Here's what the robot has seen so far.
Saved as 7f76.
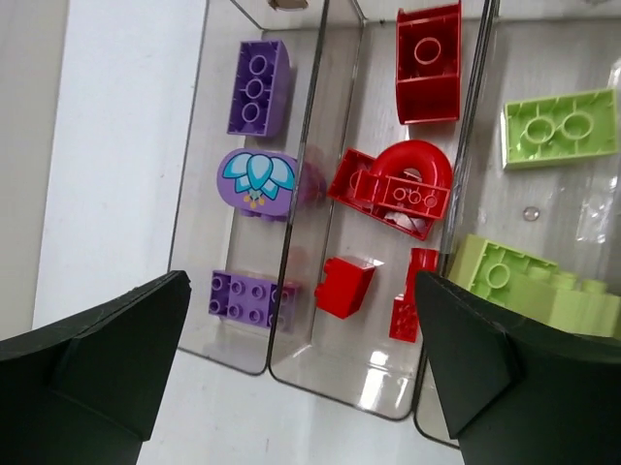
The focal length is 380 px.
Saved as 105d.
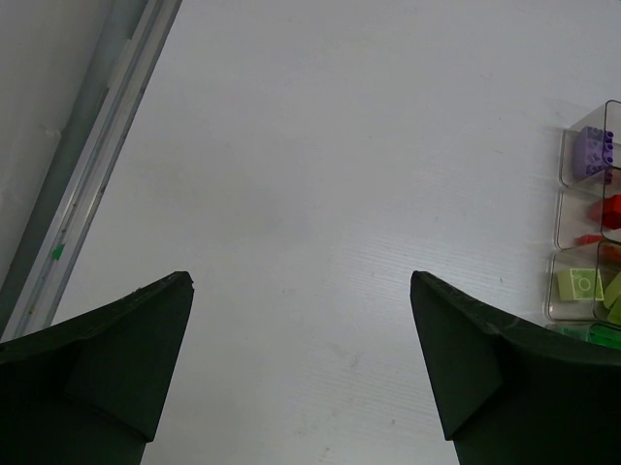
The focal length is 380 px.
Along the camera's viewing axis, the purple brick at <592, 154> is 42.2 cm out.
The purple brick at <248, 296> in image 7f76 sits 25.6 cm from the camera.
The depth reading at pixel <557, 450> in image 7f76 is 6.8 cm.
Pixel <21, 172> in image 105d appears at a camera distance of 39.5 cm.
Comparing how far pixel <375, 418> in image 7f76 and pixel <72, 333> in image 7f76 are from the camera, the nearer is pixel <72, 333> in image 7f76.
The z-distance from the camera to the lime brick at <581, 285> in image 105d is 38.3 cm.
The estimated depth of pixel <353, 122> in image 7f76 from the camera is 25.0 cm.
